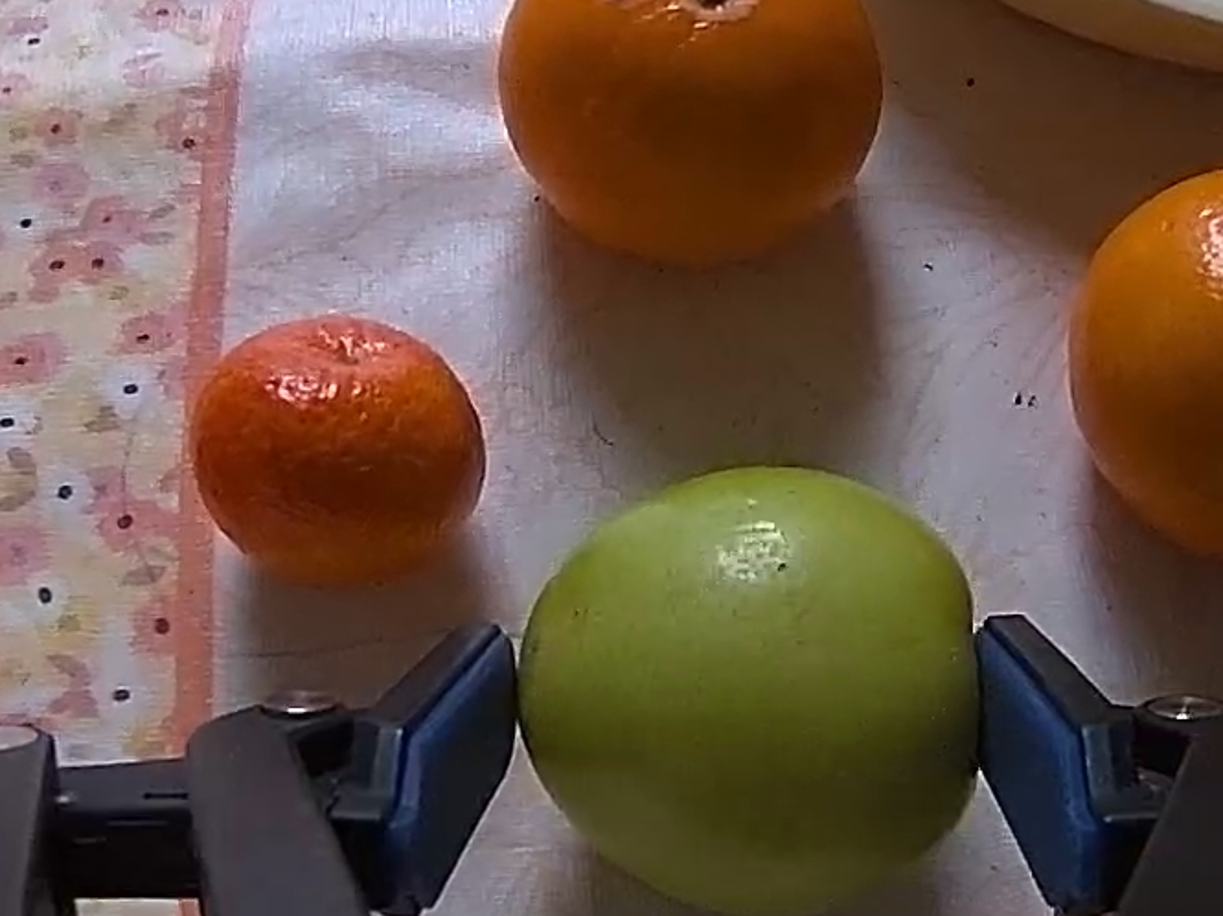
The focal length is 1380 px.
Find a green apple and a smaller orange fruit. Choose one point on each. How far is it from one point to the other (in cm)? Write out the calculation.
Green apple: pixel (751, 694), depth: about 13.1 cm
Smaller orange fruit: pixel (331, 438), depth: about 16.6 cm
Difference across the image: about 5.7 cm
Depth difference = 16.6 - 13.1 = 3.5 cm
Straight-line distance = sqrt(difference across the image^2 + depth difference^2) = sqrt(5.7^2 + 3.5^2) = 6.7 cm
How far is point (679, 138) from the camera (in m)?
0.192
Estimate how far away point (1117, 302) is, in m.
0.188
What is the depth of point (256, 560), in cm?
17.1
